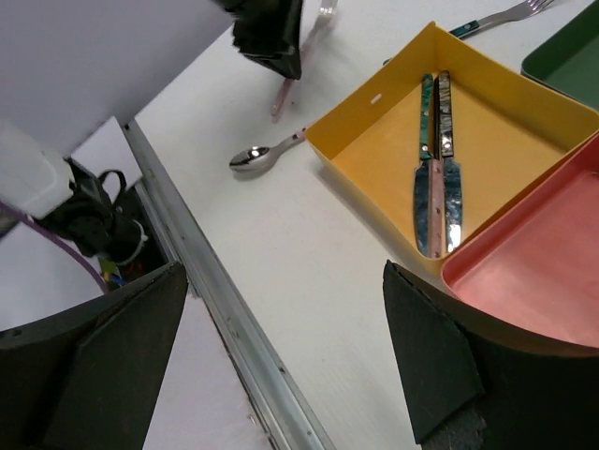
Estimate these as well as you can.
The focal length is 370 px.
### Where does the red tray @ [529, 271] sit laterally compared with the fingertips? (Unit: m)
right 0.207 meters

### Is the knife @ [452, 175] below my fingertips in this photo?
no

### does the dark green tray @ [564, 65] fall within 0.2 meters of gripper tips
no

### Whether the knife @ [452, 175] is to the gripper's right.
yes

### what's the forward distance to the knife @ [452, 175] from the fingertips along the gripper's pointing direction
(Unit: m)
0.199 meters

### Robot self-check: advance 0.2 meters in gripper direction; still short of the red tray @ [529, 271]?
no

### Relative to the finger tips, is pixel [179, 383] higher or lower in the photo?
lower

